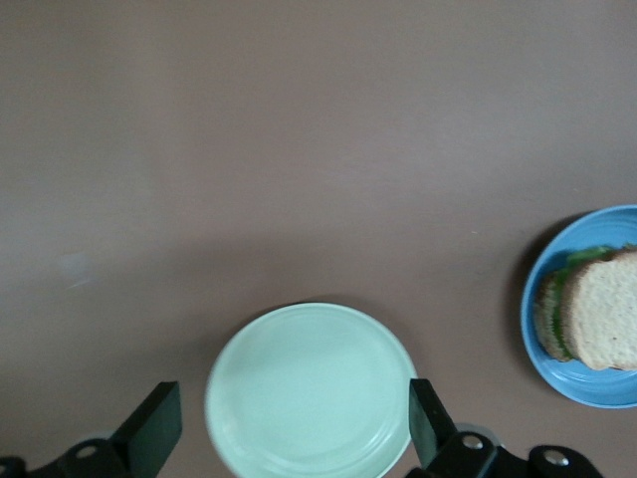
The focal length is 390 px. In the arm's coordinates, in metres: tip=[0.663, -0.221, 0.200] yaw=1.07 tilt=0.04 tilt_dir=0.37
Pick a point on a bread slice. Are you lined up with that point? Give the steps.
Bread slice: at (598, 306)
Where the gripper would land: (303, 282)
Gap right in the image ≈ 0.282 m
Gap up in the image ≈ -0.027 m
Image right, in the arm's axes = (cos(yaw), sin(yaw)) = (cos(1.07), sin(1.07)) = (0.480, 0.877)
Image up, in the arm's axes = (-sin(yaw), cos(yaw)) = (-0.877, 0.480)
Move = gap right × image right + gap up × image up = 0.282 × (0.480, 0.877) + (-0.027) × (-0.877, 0.480) = (0.159, 0.234) m
Target = tip + move = (0.663, -0.221) + (0.159, 0.234) = (0.822, 0.013) m
Distance to move = √(0.159² + 0.234²) = 0.283 m
Lined up (within 0.02 m)? 0.283 ≥ 0.02, so no
